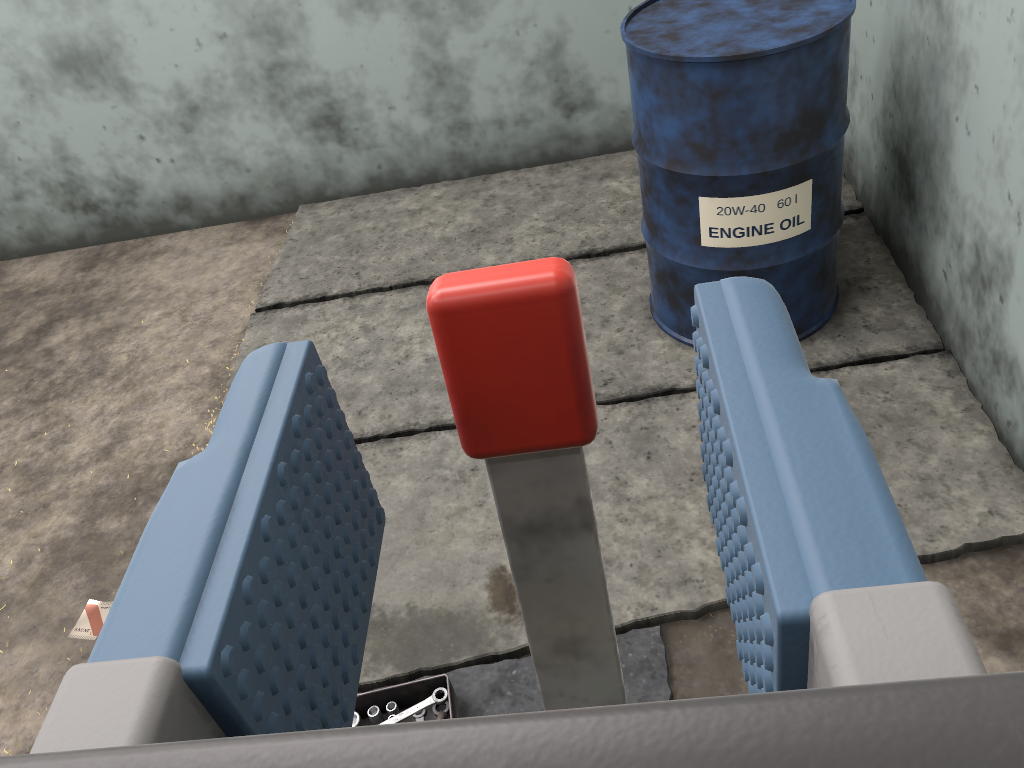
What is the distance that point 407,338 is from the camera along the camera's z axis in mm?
1988

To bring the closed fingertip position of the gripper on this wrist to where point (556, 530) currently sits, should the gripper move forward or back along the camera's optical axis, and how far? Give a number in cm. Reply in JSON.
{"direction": "forward", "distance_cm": 1.9}

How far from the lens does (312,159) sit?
2.50m

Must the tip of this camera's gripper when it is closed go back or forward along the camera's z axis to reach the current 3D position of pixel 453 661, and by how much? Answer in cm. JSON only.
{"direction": "forward", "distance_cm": 119.4}

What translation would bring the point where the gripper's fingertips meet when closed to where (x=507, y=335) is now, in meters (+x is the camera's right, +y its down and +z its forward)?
(-0.002, -0.011, -0.003)

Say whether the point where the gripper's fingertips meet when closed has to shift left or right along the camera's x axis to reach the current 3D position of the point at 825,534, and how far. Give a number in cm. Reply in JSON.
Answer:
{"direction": "right", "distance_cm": 2.7}

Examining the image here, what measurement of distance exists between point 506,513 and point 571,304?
41mm

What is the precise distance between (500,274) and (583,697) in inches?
3.46

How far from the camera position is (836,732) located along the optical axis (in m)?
0.06

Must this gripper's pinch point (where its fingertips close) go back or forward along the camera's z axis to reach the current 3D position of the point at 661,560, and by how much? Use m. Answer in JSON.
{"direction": "forward", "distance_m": 1.264}

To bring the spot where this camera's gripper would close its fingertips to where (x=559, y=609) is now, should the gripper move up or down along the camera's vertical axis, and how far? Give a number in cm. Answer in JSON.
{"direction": "down", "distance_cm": 3.6}

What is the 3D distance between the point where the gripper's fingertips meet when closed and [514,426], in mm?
5

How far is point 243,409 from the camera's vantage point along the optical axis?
11.2 cm

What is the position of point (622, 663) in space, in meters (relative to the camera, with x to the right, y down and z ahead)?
(0.159, 0.402, 1.280)

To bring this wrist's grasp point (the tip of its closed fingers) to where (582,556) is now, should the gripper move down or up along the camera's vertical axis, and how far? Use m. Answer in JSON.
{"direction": "down", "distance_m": 0.025}

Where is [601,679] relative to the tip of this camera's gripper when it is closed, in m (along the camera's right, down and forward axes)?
(0.015, 0.051, 0.036)

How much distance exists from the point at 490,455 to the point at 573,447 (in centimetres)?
1.3

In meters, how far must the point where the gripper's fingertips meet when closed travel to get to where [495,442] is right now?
0.009

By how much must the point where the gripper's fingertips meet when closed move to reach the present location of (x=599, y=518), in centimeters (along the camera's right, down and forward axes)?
(14.4, 22.0, 135.2)

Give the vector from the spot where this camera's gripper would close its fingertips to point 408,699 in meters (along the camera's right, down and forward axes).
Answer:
(-0.150, 0.447, 1.144)
